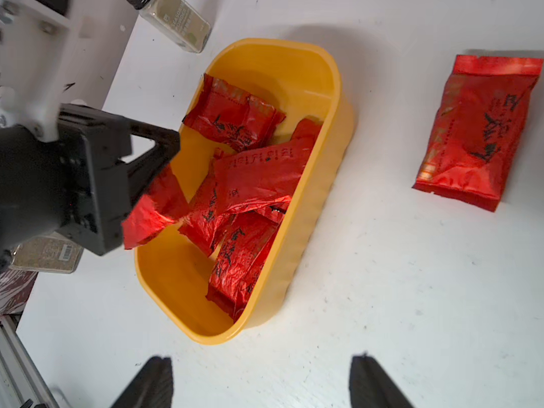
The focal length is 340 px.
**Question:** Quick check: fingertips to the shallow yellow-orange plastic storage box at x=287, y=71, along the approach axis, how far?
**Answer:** Around 28 centimeters forward.

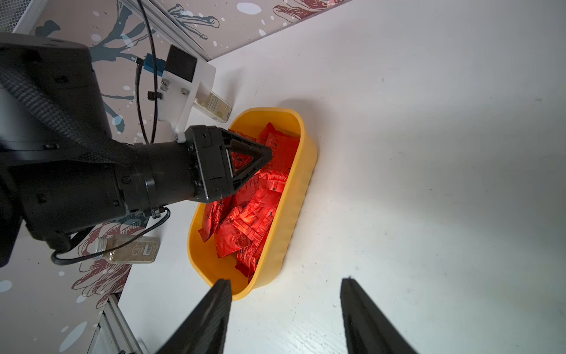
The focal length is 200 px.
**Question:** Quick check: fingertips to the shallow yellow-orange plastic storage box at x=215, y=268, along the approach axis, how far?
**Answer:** Around 14 centimeters forward.

